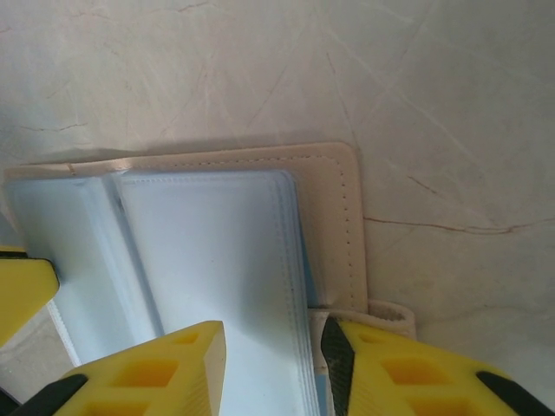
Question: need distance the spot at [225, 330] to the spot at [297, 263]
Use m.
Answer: 0.037 meters

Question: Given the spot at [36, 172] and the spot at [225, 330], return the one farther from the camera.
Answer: The spot at [36, 172]

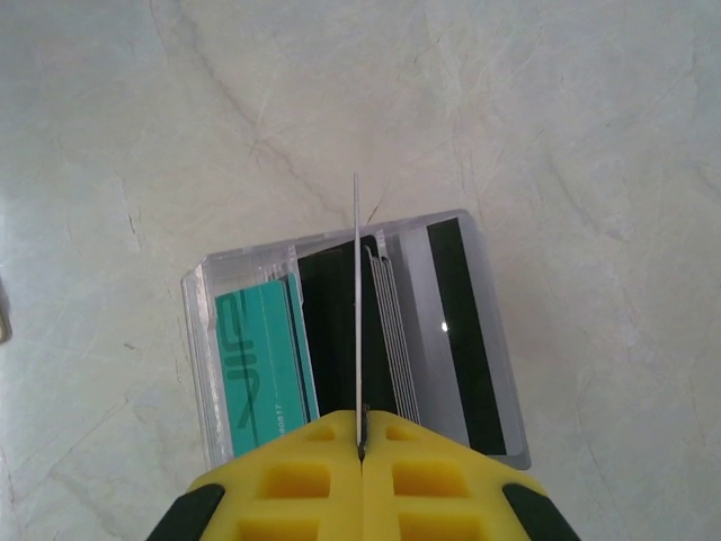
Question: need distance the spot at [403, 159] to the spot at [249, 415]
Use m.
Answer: 0.145 meters

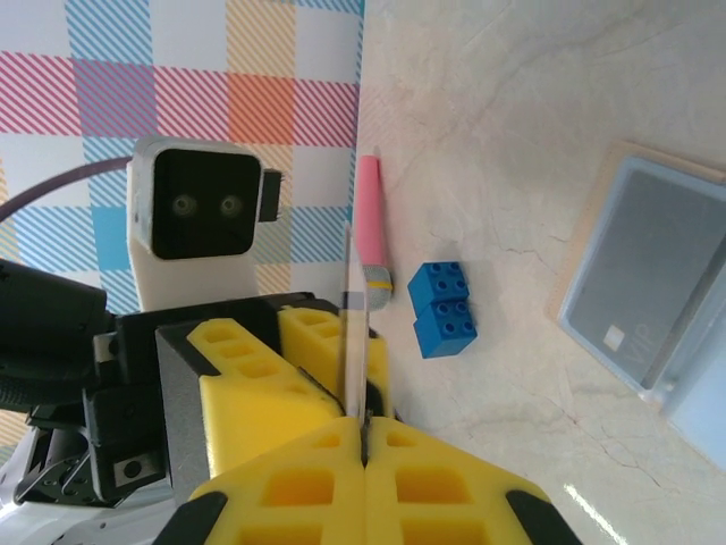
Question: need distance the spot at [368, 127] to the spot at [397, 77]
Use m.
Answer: 0.099 meters

